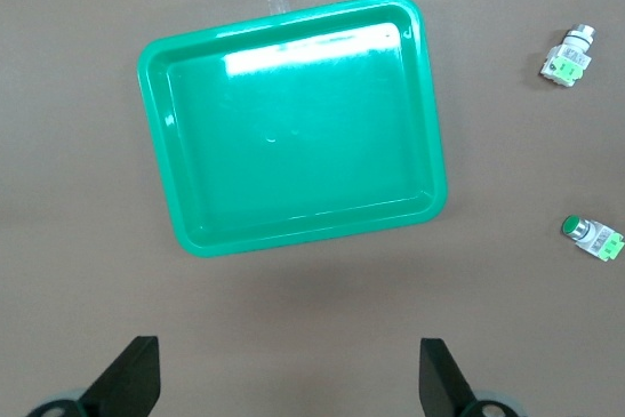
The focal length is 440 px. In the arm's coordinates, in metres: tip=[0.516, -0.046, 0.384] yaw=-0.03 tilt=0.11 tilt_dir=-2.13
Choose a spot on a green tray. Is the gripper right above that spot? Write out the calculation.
Green tray: at (294, 119)
Where the gripper would land: (327, 173)
Offset right in the image ≈ -0.039 m
Offset up in the image ≈ 0.068 m
Image right, in the arm's axes = (cos(yaw), sin(yaw)) = (cos(-0.03), sin(-0.03)) = (1.000, -0.030)
Image up, in the arm's axes = (-sin(yaw), cos(yaw)) = (0.030, 1.000)
Move = offset right * image right + offset up * image up = -0.039 * (1.000, -0.030) + 0.068 * (0.030, 1.000) = (-0.037, 0.069) m
New position = tip + move = (0.516, -0.046) + (-0.037, 0.069) = (0.479, 0.023) m
Distance to move = sqrt((-0.037)^2 + 0.069^2) = 0.078 m
Lined up (within 0.02 m)? 0.078 >= 0.02, so no
